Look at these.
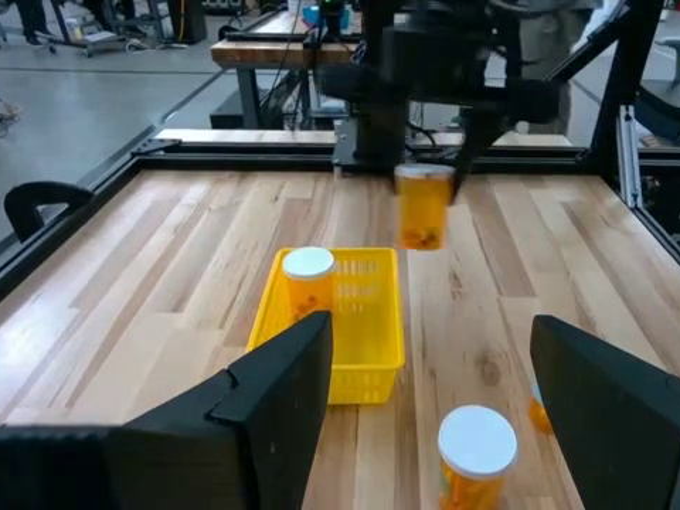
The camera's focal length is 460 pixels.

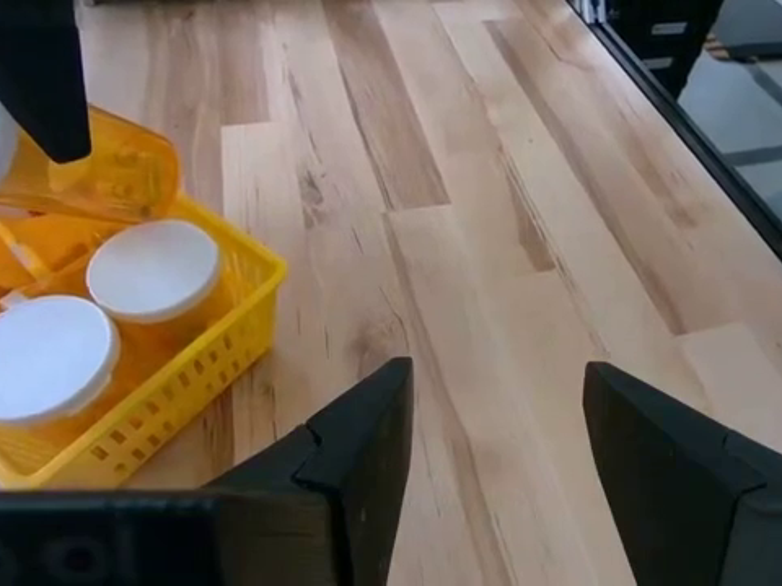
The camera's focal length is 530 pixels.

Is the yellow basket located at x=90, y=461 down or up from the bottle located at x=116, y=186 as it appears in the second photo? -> down
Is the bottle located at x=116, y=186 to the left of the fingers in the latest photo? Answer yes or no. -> yes
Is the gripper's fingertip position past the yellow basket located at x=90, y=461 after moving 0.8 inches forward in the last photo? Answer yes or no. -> no
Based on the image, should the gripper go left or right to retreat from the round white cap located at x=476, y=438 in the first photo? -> left
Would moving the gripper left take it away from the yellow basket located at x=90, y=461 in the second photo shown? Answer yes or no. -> no
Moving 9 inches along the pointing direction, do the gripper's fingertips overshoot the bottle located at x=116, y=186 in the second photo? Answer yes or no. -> yes
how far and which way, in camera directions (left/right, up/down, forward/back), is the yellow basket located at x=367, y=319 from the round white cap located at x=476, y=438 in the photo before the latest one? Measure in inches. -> left by 2.9, up by 1.8, forward by 6.9
